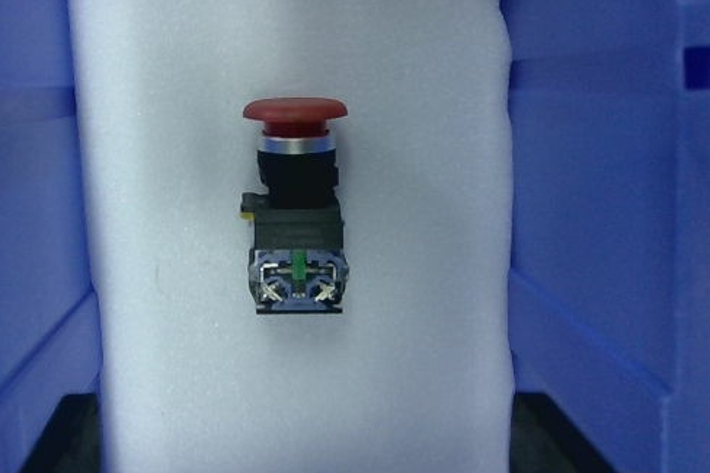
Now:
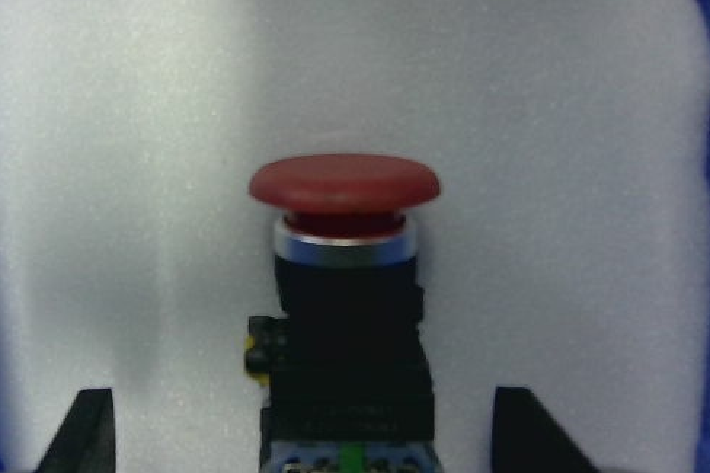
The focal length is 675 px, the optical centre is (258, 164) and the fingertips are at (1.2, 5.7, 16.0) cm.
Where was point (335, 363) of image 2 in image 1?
[290, 208]
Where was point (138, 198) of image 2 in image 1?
[178, 124]
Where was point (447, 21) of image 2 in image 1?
[357, 21]
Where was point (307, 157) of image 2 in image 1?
[276, 98]
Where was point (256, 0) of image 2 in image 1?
[247, 9]
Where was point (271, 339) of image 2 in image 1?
[255, 201]
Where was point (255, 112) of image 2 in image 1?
[246, 74]
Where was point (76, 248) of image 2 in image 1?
[139, 153]
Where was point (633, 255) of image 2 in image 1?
[467, 157]
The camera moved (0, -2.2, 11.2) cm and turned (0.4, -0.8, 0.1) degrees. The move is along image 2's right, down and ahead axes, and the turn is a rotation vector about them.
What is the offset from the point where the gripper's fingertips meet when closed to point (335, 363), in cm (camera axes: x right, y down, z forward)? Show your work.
In image 1: (290, 208)
Lens distortion: small
Corrected for the turn = (290, 208) rotated by (-0.4, 0.8, -0.1) degrees = (300, 213)
Parallax in y = 213 - 363 = -150 px
Pixels from centre = 213 - 164 = 49 px
Depth = (focal length * move down - pixels from centre * move ahead) / parallax = (675 * (-2.2) - 49 * 11.2) / (-150) = (-1485 - 548.8) / (-150) = -2033.8 / (-150) = 13.6 cm
Right of the camera = (x - centre x) * depth / focal length = (335 - 258) * 13.6 / 675 = 1.6 cm
Down from the camera = (y - centre y) * depth / focal length = (363 - 164) * 13.6 / 675 = 4.0 cm
Offset = (right, down, depth) - fingertips = (1.6, 4.0, 13.6) - (1.2, 5.7, 16.0) = (0.4, -1.7, -2.4) cm
Between the fingers? no
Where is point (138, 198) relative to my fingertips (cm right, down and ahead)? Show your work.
In image 1: (178, 124)
Lens distortion: small
Corrected for the turn = (178, 124) rotated by (-0.4, 0.8, -0.1) degrees = (188, 129)
Parallax in y = 129 - 198 = -69 px
Pixels from centre = 129 - 164 = -35 px
Depth = (focal length * move down - pixels from centre * move ahead) / parallax = (675 * (-2.2) - (-35) * 11.2) / (-69) = (-1485 - (-392)) / (-69) = -1093 / (-69) = 15.8 cm
Right of the camera = (x - centre x) * depth / focal length = (138 - 258) * 15.8 / 675 = -2.8 cm
Down from the camera = (y - centre y) * depth / focal length = (198 - 164) * 15.8 / 675 = 0.8 cm
Offset = (right, down, depth) - fingertips = (-2.8, 0.8, 15.8) - (1.2, 5.7, 16.0) = (-4.0, -4.9, -0.2) cm
Between the fingers? no
